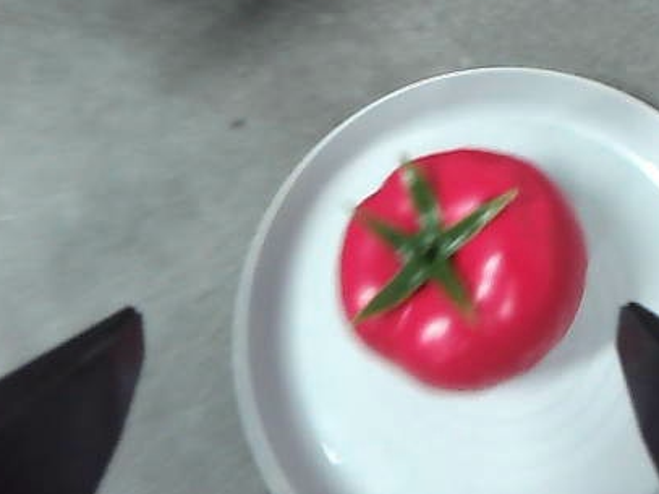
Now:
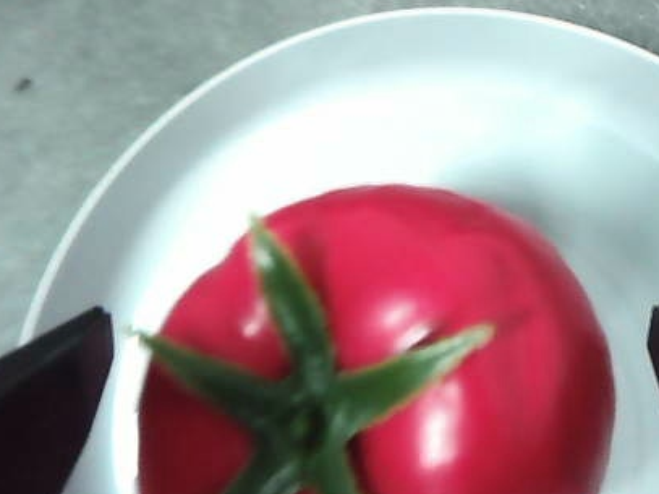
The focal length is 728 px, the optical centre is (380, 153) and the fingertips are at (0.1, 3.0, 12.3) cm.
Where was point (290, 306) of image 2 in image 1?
[422, 198]
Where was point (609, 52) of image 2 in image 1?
[594, 90]
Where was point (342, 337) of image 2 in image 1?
[446, 211]
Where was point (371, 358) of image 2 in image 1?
[460, 218]
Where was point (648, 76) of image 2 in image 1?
[616, 103]
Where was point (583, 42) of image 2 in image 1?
[578, 85]
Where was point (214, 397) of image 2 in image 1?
[386, 241]
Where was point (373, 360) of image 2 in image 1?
[460, 219]
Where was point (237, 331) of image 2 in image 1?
[396, 210]
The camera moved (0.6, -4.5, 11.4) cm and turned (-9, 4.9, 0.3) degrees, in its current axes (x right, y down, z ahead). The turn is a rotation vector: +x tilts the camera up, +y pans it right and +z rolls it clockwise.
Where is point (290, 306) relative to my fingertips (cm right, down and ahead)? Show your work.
In image 1: (422, 198)
Lens distortion: small
Without the rotation = (422, 198) rotated by (9, -4.9, -0.3) degrees = (360, 83)
Shift in y = 83 - 306 = -223 px
Pixels from centre = 83 - 153 = -70 px
Depth = (focal length * move down - pixels from centre * move ahead) / shift = (728 * (-4.5) - (-70) * 11.4) / (-223) = (-3276 - (-798)) / (-223) = -2478 / (-223) = 11.1 cm
Right of the camera = (x - centre x) * depth / focal length = (290 - 380) * 11.1 / 728 = -1.4 cm
Down from the camera = (y - centre y) * depth / focal length = (306 - 153) * 11.1 / 728 = 2.3 cm
From the fingertips = (right, down, depth) - fingertips = (-1.4, 2.3, 11.1) - (0.1, 3.0, 12.3) = (-1.5, -0.7, -1.2) cm
Between the fingers? maybe
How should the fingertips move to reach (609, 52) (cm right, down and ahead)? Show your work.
In image 1: (594, 90)
Lens distortion: small
Without the rotation = (594, 90) rotated by (9, -4.9, -0.3) degrees = (532, -26)
Shift in y = -26 - 52 = -78 px
Pixels from centre = -26 - 153 = -179 px
Depth = (focal length * move down - pixels from centre * move ahead) / shift = (728 * (-4.5) - (-179) * 11.4) / (-78) = (-3276 - (-2040.6)) / (-78) = -1235.4 / (-78) = 15.8 cm
Right of the camera = (x - centre x) * depth / focal length = (609 - 380) * 15.8 / 728 = 5.0 cm
Down from the camera = (y - centre y) * depth / focal length = (52 - 153) * 15.8 / 728 = -2.2 cm
From the fingertips = (right, down, depth) - fingertips = (5.0, -2.2, 15.8) - (0.1, 3.0, 12.3) = (4.9, -5.2, 3.5) cm
Between the fingers? no
